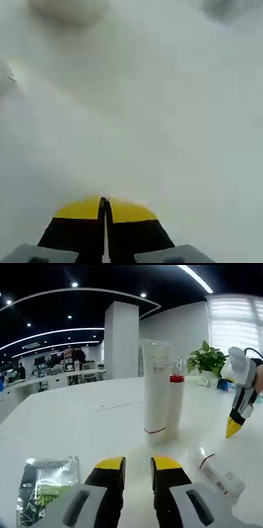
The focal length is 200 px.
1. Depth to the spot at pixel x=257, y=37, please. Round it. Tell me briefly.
Around 6 inches.
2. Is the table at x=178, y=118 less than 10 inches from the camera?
Yes.
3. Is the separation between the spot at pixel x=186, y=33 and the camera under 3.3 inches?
No.
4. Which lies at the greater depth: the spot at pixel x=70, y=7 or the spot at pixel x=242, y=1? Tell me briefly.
The spot at pixel x=242, y=1 sits farther back.
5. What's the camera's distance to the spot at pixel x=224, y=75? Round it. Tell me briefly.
Maybe 6 inches.
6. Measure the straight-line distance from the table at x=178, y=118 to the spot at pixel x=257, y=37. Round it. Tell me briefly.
5 inches
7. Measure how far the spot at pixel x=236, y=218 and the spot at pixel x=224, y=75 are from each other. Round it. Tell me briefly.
5 inches
